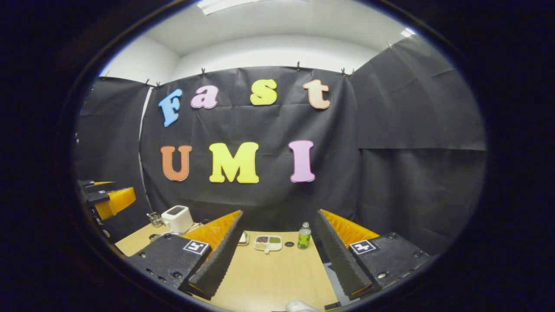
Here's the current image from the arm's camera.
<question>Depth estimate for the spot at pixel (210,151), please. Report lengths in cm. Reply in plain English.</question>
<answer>The spot at pixel (210,151) has a depth from the camera of 91.2 cm.</answer>
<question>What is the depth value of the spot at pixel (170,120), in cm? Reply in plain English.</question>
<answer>The distance from the camera to the spot at pixel (170,120) is 80.7 cm.</answer>
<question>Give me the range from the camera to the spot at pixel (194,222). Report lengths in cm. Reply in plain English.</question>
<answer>Along the camera's viewing axis, the spot at pixel (194,222) is 83.4 cm out.</answer>
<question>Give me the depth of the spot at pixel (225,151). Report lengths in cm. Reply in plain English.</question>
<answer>Looking through the camera, the spot at pixel (225,151) is about 92.6 cm away.</answer>
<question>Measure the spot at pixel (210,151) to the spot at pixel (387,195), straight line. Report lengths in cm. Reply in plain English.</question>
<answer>Straight-line distance, the spot at pixel (210,151) to the spot at pixel (387,195): 121.9 cm.</answer>
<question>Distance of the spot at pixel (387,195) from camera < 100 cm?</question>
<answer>Yes</answer>
